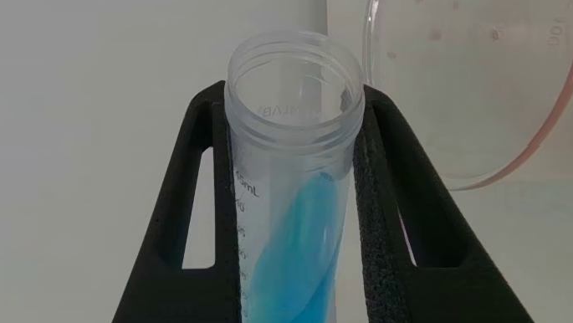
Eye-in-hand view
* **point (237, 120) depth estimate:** 11.5 centimeters.
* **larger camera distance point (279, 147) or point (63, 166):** Point (63, 166).
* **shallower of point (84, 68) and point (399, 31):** Point (399, 31).
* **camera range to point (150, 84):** 38.0 centimeters.
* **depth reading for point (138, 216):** 36.9 centimeters.
